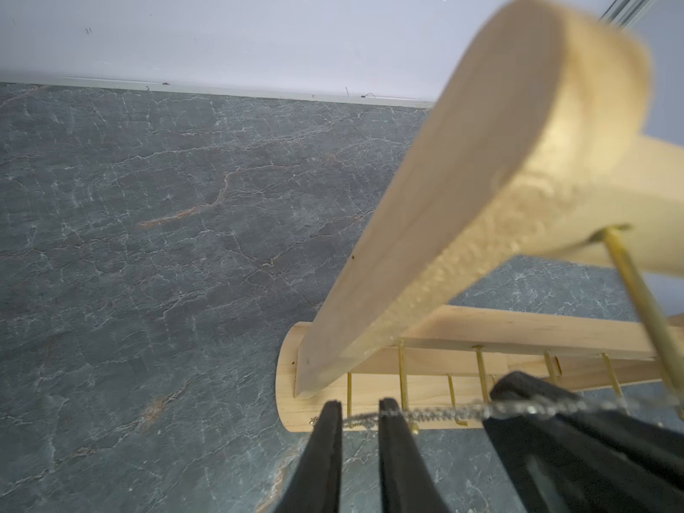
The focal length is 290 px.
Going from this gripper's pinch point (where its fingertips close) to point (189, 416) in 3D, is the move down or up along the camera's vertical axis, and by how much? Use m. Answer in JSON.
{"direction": "down", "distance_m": 0.073}

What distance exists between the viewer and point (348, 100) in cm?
46.9

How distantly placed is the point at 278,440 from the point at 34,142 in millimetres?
380

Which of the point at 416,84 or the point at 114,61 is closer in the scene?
the point at 114,61

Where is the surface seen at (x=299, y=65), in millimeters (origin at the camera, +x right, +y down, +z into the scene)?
(-63, -271, 436)

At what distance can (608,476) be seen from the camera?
59mm

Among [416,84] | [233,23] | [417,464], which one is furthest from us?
[416,84]

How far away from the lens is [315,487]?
6.2cm

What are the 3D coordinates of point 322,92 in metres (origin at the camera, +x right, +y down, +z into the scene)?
(-0.029, -0.246, 0.463)

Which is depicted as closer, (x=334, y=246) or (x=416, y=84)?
(x=334, y=246)

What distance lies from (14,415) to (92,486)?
76 millimetres

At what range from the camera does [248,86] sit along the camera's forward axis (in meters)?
0.43

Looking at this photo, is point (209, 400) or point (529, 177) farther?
point (209, 400)

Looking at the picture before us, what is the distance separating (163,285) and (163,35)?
30.3 cm

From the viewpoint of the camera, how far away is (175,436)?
0.24 meters

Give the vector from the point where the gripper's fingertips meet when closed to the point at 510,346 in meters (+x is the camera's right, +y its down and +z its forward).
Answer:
(0.076, -0.009, 0.038)

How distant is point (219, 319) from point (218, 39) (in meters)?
0.34

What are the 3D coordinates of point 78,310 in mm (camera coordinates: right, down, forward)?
(-226, 44, 259)

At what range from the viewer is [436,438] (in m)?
0.28

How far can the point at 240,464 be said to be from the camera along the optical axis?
23.7 centimetres

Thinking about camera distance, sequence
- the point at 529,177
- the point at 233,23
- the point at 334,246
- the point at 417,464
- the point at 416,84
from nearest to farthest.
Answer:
the point at 529,177 → the point at 417,464 → the point at 334,246 → the point at 233,23 → the point at 416,84

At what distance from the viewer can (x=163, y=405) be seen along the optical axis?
243 millimetres

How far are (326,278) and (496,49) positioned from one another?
0.29 metres

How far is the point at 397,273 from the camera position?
63 millimetres

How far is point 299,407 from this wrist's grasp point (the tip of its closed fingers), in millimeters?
177

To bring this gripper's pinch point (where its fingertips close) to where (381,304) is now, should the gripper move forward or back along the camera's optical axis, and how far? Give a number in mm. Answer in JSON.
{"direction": "back", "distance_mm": 25}
